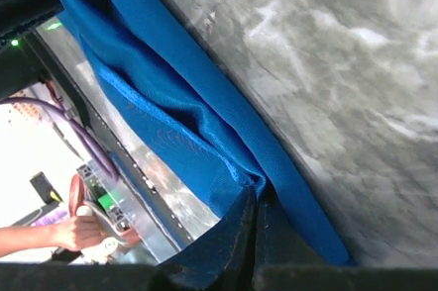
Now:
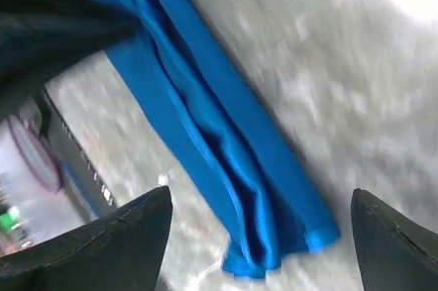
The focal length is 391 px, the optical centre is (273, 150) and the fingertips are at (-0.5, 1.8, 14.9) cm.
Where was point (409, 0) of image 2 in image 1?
out of view
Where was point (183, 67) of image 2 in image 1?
[112, 37]
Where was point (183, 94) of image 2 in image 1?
[121, 69]
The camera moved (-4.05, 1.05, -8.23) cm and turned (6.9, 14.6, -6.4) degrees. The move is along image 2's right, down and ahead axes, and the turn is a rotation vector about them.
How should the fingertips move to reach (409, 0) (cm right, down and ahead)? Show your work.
In image 1: out of view, so can't triangulate
Estimated depth ≈ 13.7 cm
Right of the camera = (x - centre x) * depth / focal length = (409 - 273) * 13.7 / 391 = 4.8 cm
Down from the camera = (y - centre y) * depth / focal length = (0 - 150) * 13.7 / 391 = -5.3 cm
Offset = (right, down, depth) - fingertips = (4.8, -5.3, 13.7) - (-0.5, 1.8, 14.9) = (5.3, -7.1, -1.2) cm
Is that point where the fingertips would close? no
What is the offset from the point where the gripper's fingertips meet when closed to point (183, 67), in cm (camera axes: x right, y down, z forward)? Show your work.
In image 1: (112, 37)
Lens distortion: small
Corrected for the turn = (112, 37) rotated by (-6.9, -14.6, 6.4) degrees = (0, 49)
Disparity in x = 0 - 183 = -183 px
Pixels from centre = 0 - 273 = -273 px
Depth = (focal length * move right - pixels from centre * move ahead) / disparity = (391 * (-4.05) - (-273) * (-8.23)) / (-183) = (-1583.55 - 2246.79) / (-183) = -3830.34 / (-183) = 20.9 cm
Right of the camera = (x - centre x) * depth / focal length = (183 - 273) * 20.9 / 391 = -4.8 cm
Down from the camera = (y - centre y) * depth / focal length = (67 - 150) * 20.9 / 391 = -4.4 cm
Offset = (right, down, depth) - fingertips = (-4.8, -4.4, 20.9) - (-0.5, 1.8, 14.9) = (-4.3, -6.2, 6.0) cm
Is that point where the fingertips would close? no
